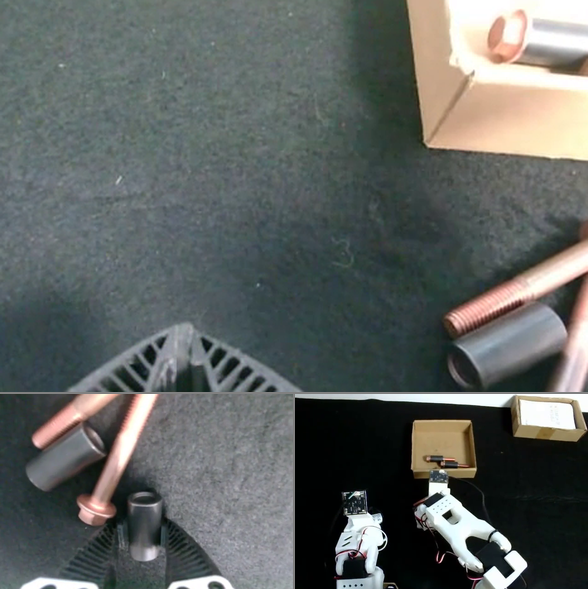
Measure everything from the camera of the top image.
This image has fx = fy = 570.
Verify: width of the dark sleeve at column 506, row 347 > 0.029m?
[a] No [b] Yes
[a]

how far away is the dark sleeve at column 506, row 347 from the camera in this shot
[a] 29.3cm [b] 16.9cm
[b]

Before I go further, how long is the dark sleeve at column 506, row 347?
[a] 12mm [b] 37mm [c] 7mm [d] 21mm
[b]

